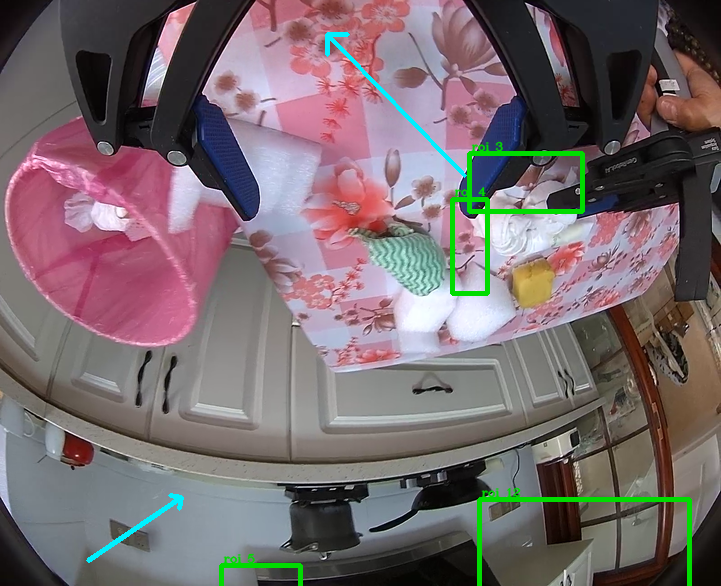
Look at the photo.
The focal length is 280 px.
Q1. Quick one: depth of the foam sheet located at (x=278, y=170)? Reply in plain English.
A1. Looking through the camera, the foam sheet located at (x=278, y=170) is about 157 mm away.

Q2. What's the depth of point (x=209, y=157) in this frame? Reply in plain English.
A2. The estimated depth of point (x=209, y=157) from the camera is 71 mm.

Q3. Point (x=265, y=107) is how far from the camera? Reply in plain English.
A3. From the look of it, point (x=265, y=107) is 149 mm from the camera.

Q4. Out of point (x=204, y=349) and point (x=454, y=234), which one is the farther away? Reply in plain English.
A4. Between point (x=204, y=349) and point (x=454, y=234), the greater distance from the camera belongs to point (x=204, y=349).

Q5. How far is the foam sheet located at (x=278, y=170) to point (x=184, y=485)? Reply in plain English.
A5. The direct distance between the foam sheet located at (x=278, y=170) and point (x=184, y=485) works out to 1134 mm.

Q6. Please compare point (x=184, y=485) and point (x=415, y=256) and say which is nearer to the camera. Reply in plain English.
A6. Between point (x=184, y=485) and point (x=415, y=256), the lens is nearest to point (x=415, y=256).

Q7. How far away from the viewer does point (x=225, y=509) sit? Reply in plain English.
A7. The distance between the lens and point (x=225, y=509) is 693 mm.

